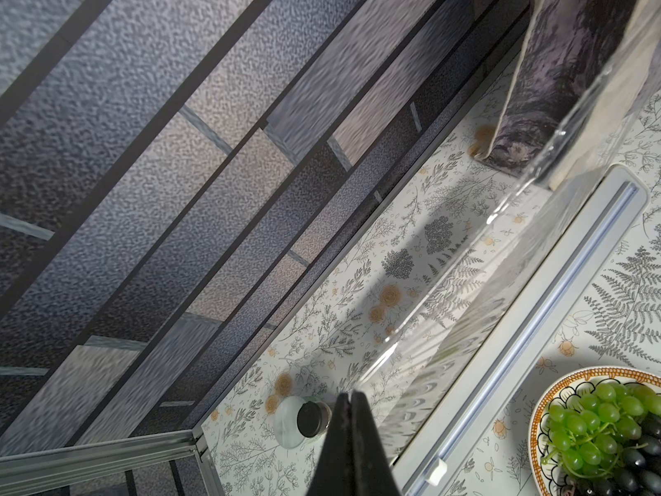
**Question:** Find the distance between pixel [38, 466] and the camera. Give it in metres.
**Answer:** 0.421 metres

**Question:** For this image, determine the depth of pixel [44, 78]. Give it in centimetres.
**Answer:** 24.8 centimetres

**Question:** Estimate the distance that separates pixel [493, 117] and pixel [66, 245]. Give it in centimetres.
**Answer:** 69.6 centimetres

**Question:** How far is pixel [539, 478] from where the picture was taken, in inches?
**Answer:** 12.3 inches

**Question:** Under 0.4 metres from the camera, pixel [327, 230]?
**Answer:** no

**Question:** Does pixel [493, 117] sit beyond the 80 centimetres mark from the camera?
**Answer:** no

